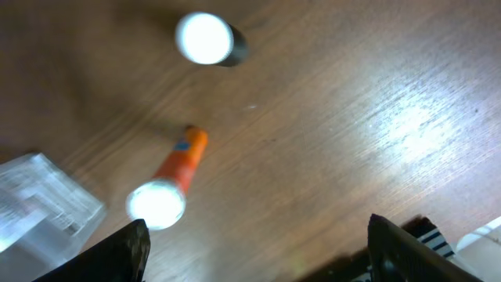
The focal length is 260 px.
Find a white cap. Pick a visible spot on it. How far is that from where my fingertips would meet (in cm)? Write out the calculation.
Where the fingertips would meet: pixel (247, 233), depth ≈ 9.5 cm
White cap: pixel (155, 200), depth ≈ 16.3 cm
Ahead = object depth − fingertip depth = 16.3 − 9.5 = 6.8 cm
Right of the fingertips ≈ -5.9 cm
Down from the fingertips ≈ 0.4 cm
Total distance = √(ahead² + right² + down²) = √(6.8² + (-5.9)² + 0.4²) = 9.0 cm
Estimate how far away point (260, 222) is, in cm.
33.2
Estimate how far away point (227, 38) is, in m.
0.152
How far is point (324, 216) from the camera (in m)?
0.328
